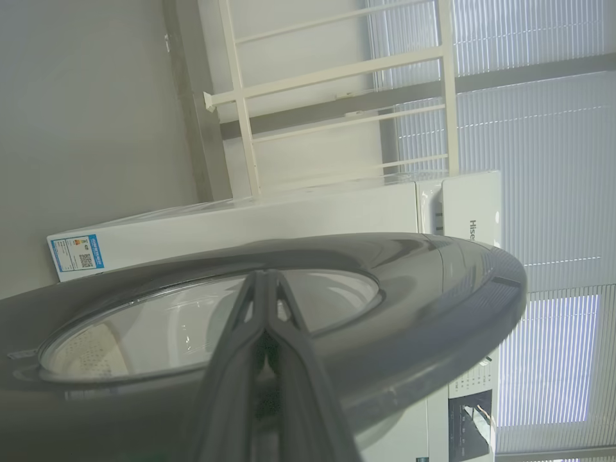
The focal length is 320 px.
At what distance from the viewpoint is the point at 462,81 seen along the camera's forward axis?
1.181 m

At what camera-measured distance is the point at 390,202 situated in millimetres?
455

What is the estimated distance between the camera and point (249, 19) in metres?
1.095

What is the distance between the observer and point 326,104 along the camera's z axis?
1201mm

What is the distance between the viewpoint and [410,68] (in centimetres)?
115.1

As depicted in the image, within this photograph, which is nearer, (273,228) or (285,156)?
(273,228)

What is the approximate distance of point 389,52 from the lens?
1126 millimetres

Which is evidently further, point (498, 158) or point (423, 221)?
point (498, 158)

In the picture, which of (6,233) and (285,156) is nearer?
(6,233)

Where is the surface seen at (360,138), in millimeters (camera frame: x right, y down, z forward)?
(206, -360, 1235)

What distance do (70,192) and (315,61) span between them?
0.939 m

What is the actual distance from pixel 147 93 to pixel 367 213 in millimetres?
770

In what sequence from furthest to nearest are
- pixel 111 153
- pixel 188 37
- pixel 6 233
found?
pixel 188 37, pixel 111 153, pixel 6 233

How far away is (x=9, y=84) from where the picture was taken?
466 mm

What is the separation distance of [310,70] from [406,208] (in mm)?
908

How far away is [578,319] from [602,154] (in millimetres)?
672

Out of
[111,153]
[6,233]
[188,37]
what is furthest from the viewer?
[188,37]

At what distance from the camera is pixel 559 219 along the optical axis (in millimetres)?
1281

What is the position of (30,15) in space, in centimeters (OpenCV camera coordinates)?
(-52.8, -41.4, 50.4)

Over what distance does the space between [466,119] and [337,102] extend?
488mm

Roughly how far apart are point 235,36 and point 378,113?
2.003 feet

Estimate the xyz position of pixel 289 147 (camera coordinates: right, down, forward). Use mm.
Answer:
(-73, -339, 1254)

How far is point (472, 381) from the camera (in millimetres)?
528
